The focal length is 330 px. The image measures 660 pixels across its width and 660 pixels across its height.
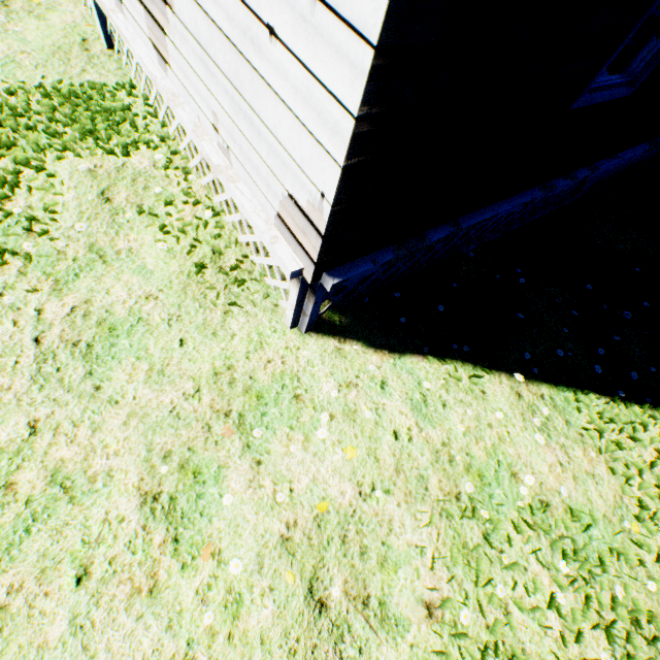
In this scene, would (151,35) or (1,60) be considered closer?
(151,35)

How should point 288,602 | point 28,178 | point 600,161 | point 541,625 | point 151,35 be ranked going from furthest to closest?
point 600,161 > point 28,178 > point 151,35 > point 541,625 > point 288,602

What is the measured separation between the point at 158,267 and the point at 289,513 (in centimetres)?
248

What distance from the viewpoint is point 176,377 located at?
272 cm

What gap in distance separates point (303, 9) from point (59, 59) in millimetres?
4919

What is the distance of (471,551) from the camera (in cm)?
243

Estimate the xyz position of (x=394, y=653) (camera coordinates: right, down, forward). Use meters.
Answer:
(0.40, 2.02, 2.06)

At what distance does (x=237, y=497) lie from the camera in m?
2.31

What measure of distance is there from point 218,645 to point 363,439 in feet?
4.97

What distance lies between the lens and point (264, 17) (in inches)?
62.1

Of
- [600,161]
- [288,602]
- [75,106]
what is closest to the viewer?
[288,602]

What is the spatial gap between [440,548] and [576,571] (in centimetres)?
112

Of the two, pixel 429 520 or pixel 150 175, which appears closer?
pixel 429 520

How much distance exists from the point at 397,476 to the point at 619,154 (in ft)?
16.8

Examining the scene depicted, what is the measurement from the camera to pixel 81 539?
2.09 m

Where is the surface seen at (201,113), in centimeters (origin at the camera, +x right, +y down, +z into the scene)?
(-106, -178, 272)

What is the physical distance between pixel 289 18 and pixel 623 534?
4263 mm

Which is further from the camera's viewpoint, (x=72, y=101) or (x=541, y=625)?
(x=72, y=101)

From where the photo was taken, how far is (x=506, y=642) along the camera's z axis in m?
2.21

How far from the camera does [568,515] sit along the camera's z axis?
8.89 feet

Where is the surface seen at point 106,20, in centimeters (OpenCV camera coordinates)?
(-292, -405, 431)

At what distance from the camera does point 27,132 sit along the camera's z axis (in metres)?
3.53

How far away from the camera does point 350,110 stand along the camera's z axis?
1.38 m
